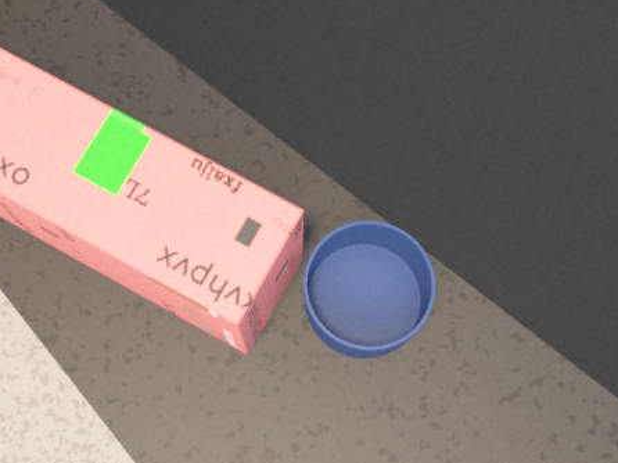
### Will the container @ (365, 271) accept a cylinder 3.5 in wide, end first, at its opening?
no

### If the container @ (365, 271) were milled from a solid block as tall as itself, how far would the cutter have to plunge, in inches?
1.3 in

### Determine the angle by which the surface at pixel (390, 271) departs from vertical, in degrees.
90°

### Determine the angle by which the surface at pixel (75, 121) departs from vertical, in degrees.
90°

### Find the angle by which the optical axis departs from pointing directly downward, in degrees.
15°

